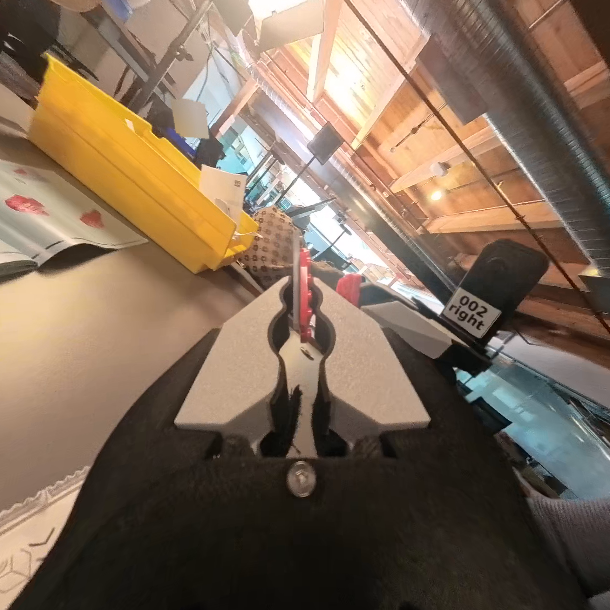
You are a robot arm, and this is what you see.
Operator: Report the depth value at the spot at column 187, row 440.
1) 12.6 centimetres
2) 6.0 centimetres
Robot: 2
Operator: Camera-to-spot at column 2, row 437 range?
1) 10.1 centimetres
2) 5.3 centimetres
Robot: 1
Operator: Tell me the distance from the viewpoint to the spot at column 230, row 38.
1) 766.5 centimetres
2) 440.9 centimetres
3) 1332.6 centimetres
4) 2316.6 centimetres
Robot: 2
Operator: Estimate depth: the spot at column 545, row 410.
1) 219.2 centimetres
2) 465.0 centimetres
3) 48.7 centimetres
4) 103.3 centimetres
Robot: 2
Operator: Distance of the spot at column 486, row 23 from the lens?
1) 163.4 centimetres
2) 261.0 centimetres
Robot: 1
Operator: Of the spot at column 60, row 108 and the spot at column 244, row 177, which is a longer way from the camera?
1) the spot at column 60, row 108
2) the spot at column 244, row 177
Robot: 2
